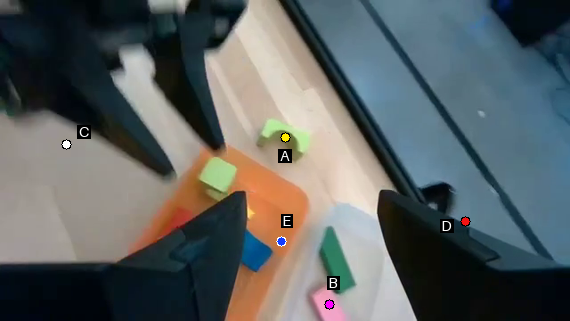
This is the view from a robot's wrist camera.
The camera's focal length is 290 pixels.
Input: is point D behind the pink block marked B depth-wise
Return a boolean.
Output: True
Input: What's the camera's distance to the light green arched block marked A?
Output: 15.2 in
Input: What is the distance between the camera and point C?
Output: 12.7 in
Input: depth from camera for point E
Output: 13.9 in
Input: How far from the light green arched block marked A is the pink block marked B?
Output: 8.2 in
